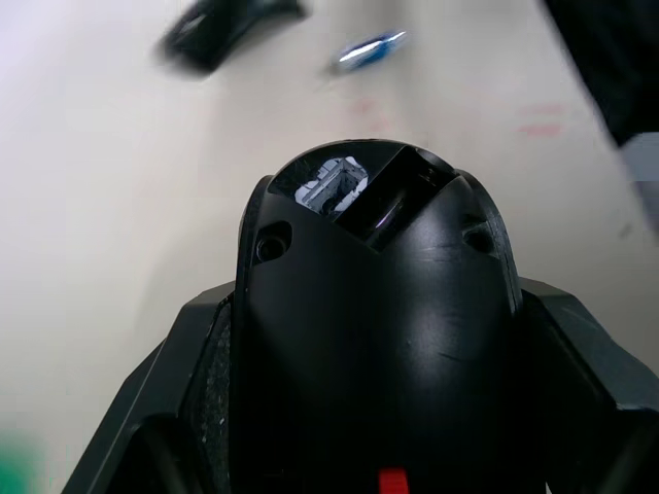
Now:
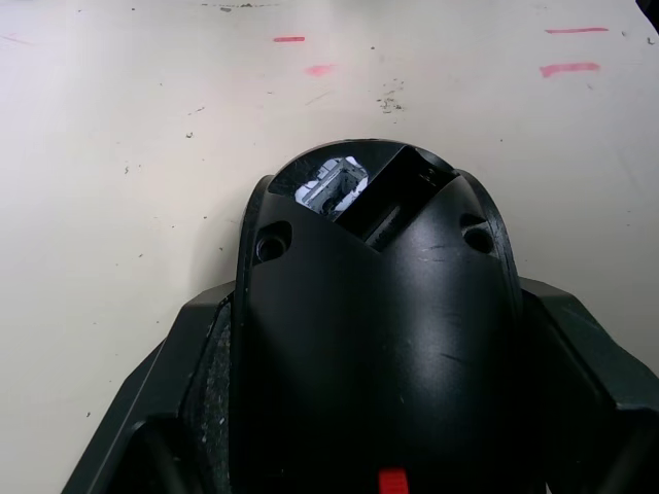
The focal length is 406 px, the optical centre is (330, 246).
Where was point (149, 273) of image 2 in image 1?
hidden
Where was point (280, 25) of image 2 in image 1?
[354, 102]
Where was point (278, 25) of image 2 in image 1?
[352, 102]
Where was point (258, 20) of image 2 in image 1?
[339, 98]
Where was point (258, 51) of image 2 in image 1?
[340, 118]
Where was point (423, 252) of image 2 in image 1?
moved
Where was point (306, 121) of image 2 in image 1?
hidden
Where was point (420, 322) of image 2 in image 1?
moved
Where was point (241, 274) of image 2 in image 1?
on the gripper
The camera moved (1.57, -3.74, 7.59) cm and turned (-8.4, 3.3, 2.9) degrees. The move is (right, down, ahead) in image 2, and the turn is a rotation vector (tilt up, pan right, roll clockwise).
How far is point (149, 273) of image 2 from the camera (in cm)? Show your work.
Match in image 1: hidden, so can't triangulate
Depth by eye ≈ 11.4 cm
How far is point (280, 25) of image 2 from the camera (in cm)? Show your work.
Match in image 1: (354, 102)
Lens distortion: small
Without the rotation = (354, 102) rotated by (8.4, -3.3, -2.9) degrees = (322, 31)
Parallax in x = 322 − 280 = 42 px
Pixels from centre = 322 − 330 = -8 px
Depth = (focal length × move right − pixels from centre × move ahead) / parallax = (406 × 1.57 − (-8) × 7.59) / 42 = (637.42 − (-60.72)) / 42 = 698.14 / 42 = 16.6 cm
